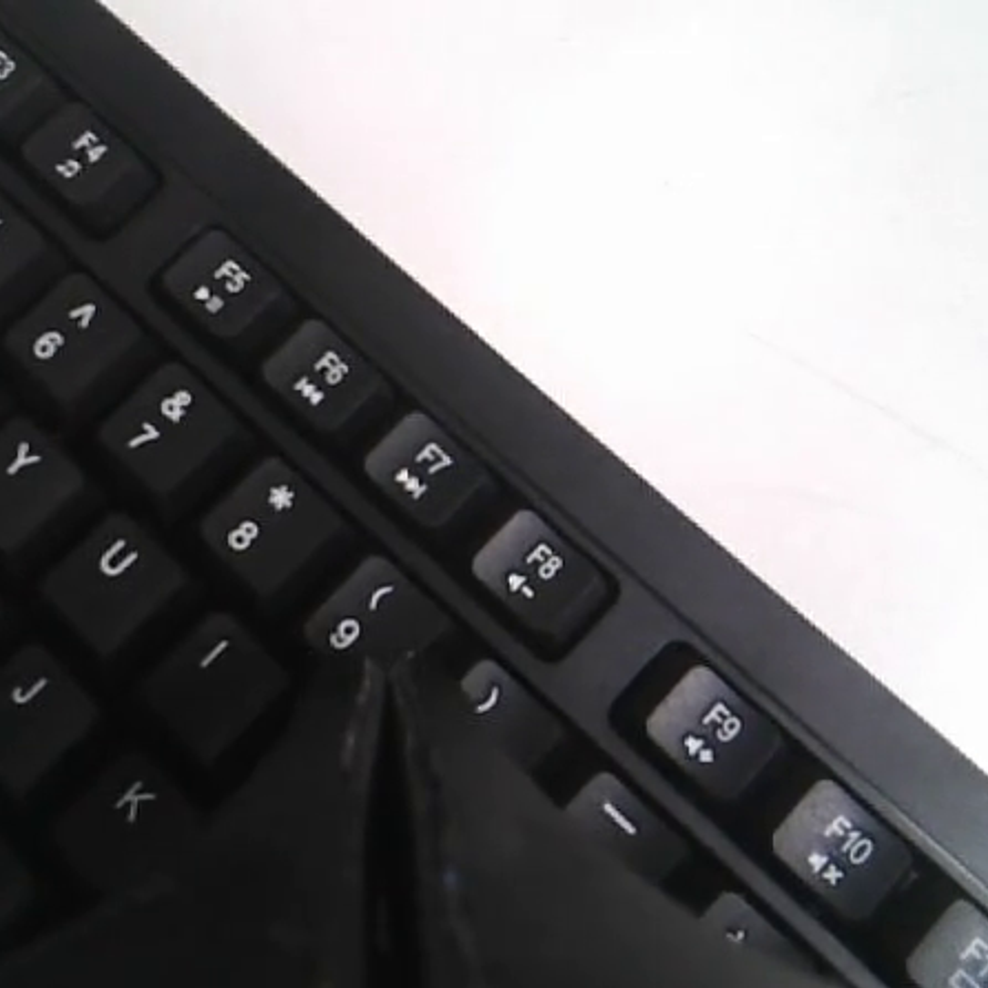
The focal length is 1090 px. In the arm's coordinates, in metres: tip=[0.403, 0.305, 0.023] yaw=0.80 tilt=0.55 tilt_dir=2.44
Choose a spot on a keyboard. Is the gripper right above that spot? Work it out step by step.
Keyboard: at (65, 437)
Where the gripper would land: (385, 785)
Gap right in the picture ≈ -0.043 m
Gap up in the picture ≈ 0.044 m
Picture right, in the arm's axes = (cos(yaw), sin(yaw)) = (cos(0.80), sin(0.80)) = (0.697, 0.717)
Picture up, in the arm's axes = (-sin(yaw), cos(yaw)) = (-0.717, 0.697)
Move = gap right × picture right + gap up × picture up = -0.043 × (0.697, 0.717) + 0.044 × (-0.717, 0.697) = (-0.062, 0.000) m
New position = tip + move = (0.403, 0.305) + (-0.062, 0.000) = (0.341, 0.305) m
Distance to move = √((-0.062)² + 0.000²) = 0.062 m
Lined up (within 0.02 m)? 0.062 ≥ 0.02, so no
